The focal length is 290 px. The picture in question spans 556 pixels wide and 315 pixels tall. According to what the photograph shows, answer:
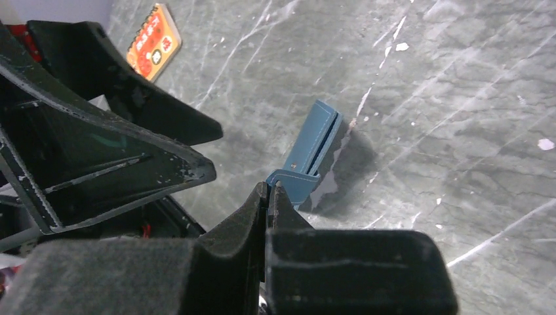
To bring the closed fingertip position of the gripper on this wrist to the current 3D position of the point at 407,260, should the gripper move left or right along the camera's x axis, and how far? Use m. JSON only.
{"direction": "right", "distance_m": 0.020}

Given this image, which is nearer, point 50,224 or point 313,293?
point 313,293

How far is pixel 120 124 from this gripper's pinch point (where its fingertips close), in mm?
83

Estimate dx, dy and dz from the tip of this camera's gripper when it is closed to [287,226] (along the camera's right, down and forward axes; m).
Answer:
(0.007, 0.004, -0.059)

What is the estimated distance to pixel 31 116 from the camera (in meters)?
0.13

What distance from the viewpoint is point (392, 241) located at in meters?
0.03

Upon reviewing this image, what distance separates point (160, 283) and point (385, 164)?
8.38 inches

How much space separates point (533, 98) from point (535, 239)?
86 millimetres

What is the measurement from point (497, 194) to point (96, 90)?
0.28m

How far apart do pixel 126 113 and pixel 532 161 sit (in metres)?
0.28

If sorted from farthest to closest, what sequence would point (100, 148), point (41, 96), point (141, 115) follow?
point (141, 115) > point (100, 148) > point (41, 96)

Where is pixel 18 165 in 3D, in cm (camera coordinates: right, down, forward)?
(-11.8, 0.4, 12.5)

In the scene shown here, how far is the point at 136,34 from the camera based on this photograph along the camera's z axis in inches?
17.32

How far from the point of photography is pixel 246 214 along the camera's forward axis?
0.10 m

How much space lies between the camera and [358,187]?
0.766 feet

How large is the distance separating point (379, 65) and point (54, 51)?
0.731 feet

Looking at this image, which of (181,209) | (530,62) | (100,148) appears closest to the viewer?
(100,148)

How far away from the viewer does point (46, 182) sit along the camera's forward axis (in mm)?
134

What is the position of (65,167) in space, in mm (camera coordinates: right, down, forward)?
(-111, 6, 144)

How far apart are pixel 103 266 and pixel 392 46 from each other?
238mm

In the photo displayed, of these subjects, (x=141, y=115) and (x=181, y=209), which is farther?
(x=181, y=209)

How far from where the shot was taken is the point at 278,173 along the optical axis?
152mm

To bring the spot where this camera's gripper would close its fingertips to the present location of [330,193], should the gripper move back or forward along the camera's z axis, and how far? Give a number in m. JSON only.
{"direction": "forward", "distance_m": 0.099}

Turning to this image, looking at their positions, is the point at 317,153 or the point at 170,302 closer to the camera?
the point at 170,302

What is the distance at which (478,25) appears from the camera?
19.0 centimetres

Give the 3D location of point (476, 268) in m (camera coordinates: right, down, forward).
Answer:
(0.128, 0.074, 0.186)

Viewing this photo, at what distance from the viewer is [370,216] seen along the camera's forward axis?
0.23 metres
